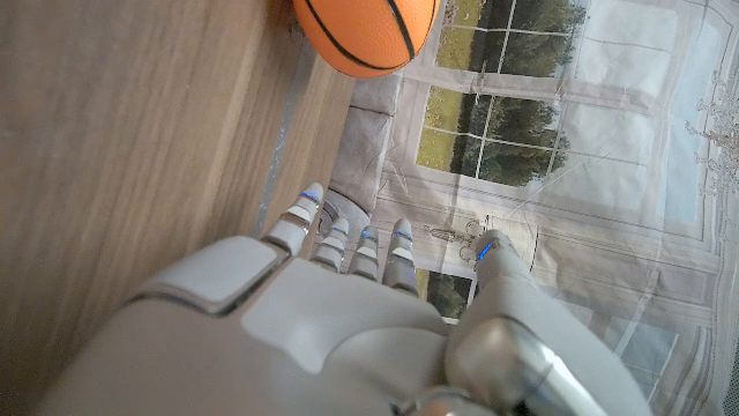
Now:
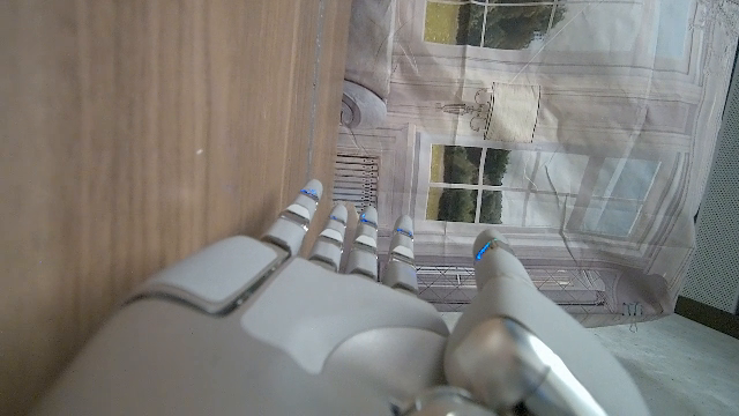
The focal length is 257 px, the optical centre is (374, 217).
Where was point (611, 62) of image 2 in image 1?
[616, 218]
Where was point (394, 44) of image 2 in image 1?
[385, 162]
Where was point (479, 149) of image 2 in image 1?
[468, 281]
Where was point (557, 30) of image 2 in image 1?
[556, 175]
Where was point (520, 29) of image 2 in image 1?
[517, 167]
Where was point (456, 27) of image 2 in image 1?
[451, 155]
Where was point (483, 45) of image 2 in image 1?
[478, 177]
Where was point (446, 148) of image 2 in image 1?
[431, 274]
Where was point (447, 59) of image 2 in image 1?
[439, 185]
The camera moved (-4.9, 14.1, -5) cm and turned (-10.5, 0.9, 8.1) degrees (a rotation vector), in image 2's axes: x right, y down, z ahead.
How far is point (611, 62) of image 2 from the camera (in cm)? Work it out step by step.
Match in image 1: (616, 218)
Lens distortion: small, but non-square pixels can throw off triangulation
Depth ≈ 52.0 cm
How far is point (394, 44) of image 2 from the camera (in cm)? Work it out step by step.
Match in image 1: (385, 162)
Lens distortion: small, but non-square pixels can throw off triangulation
Depth ≈ 54.5 cm
